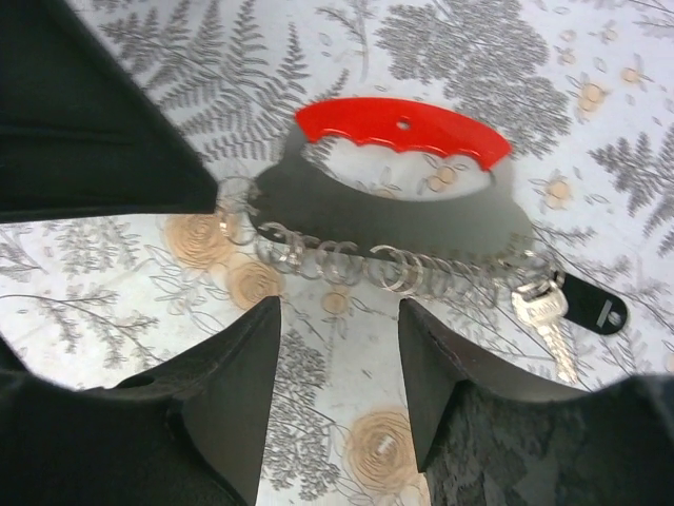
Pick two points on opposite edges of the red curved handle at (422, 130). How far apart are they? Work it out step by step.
Actual size: about 11.5 cm
Endpoints: (298, 110), (509, 145)
Size in the image = sqrt((509 - 298)^2 + (145 - 110)^2) = 214 px
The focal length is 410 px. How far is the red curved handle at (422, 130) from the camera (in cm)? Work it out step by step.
Distance = focal length * actual size / size in the image = 410 * 11.5 / 214 = 22.0 cm
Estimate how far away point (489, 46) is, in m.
0.230
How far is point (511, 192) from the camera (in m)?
0.219
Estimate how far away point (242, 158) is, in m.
0.224
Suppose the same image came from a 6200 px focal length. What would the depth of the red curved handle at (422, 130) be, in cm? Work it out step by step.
Distance = focal length * actual size / size in the image = 6200 * 11.5 / 214 = 333.2 cm
